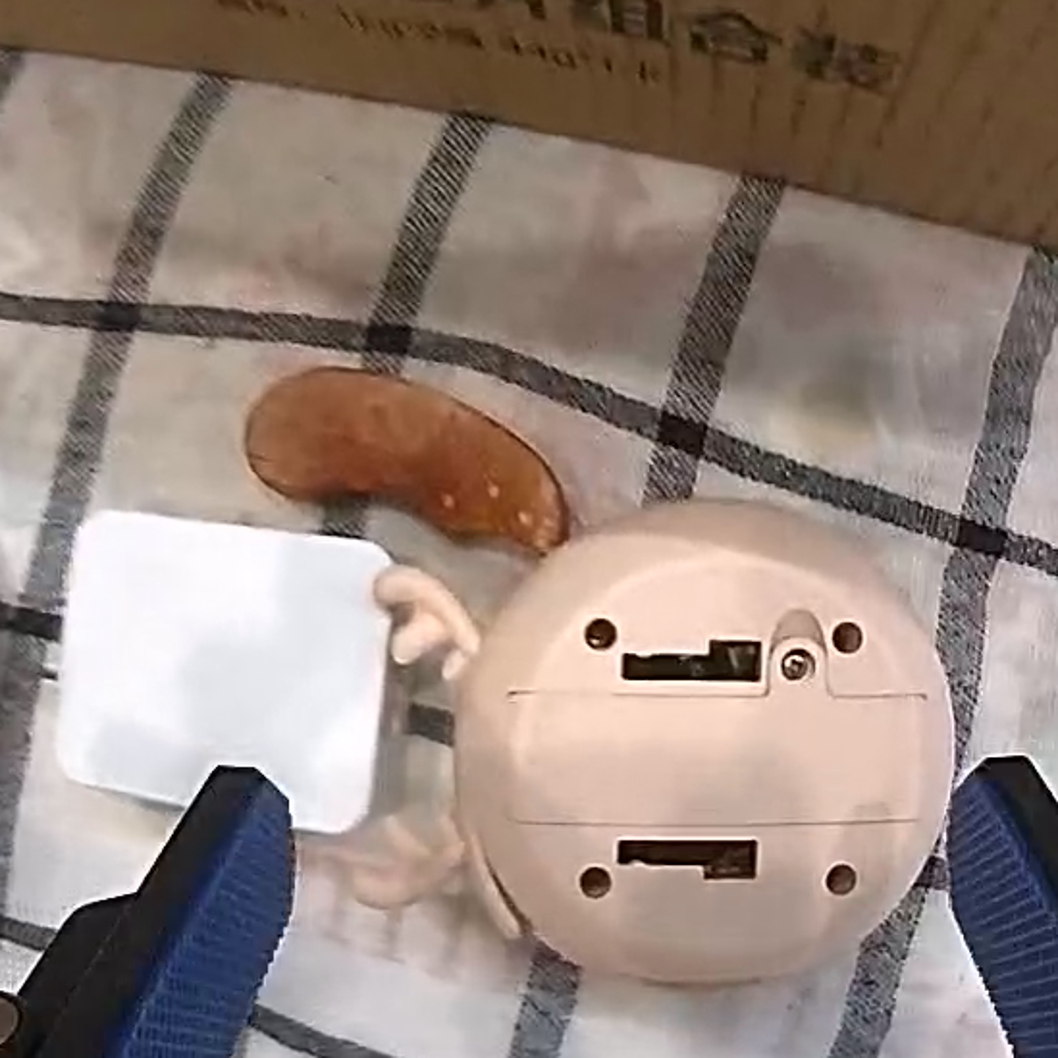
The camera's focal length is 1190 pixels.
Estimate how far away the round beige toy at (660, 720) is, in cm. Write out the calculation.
Real size ≈ 6.5 cm
Edges: (637, 976), (680, 504)
Size in pixels = √((680 - 637)² + (976 - 504)²) = 474 px
Distance from the camera = focal length × real size / size in pixels = 1190 × 6.5 / 474 = 16.3 cm
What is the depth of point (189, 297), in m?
0.201
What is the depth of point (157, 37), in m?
0.189
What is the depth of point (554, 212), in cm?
20.0
